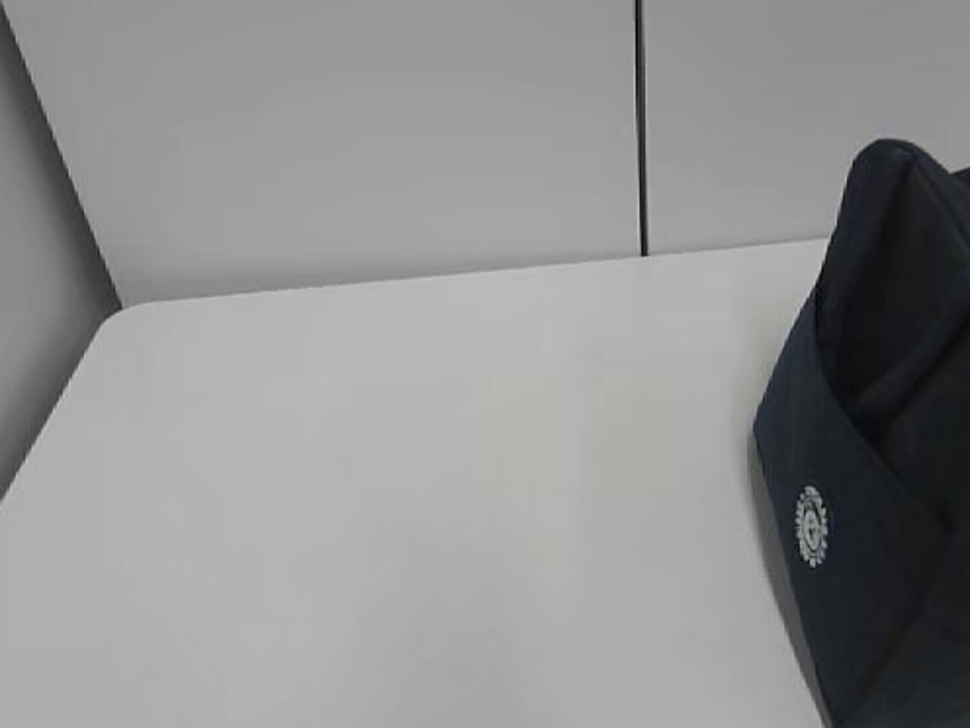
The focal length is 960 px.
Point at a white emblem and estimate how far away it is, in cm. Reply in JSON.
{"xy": [810, 509], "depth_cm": 42.4}
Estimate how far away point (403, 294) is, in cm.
64.9
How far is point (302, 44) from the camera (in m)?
0.58
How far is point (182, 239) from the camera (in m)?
0.66
